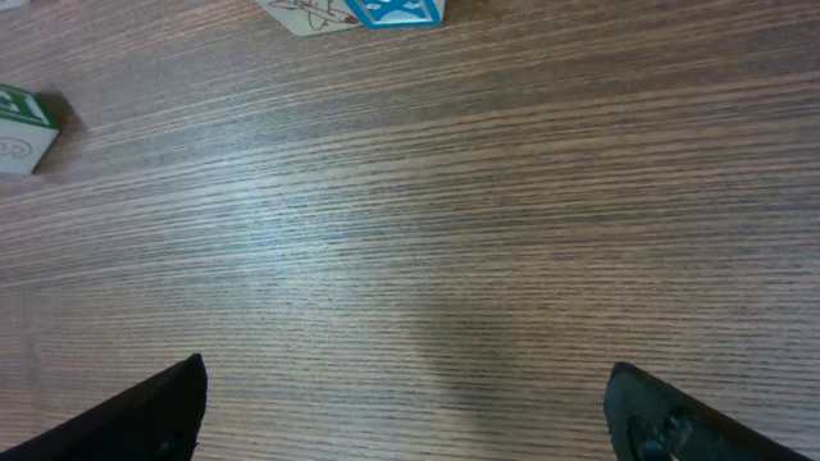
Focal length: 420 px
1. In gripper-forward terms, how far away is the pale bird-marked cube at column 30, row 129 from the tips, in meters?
Close to 0.119 meters.
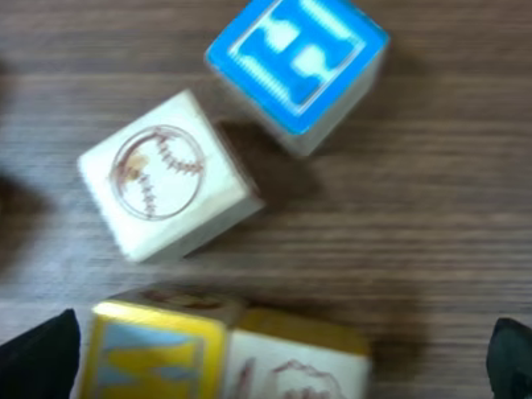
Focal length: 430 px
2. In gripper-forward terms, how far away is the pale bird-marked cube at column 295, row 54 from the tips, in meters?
Close to 0.028 meters.
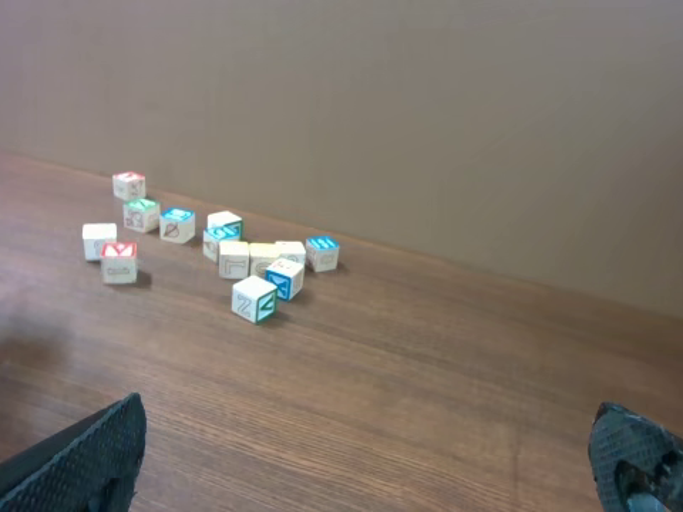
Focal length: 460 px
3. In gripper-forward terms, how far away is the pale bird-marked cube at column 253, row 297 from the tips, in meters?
Close to 0.293 meters.
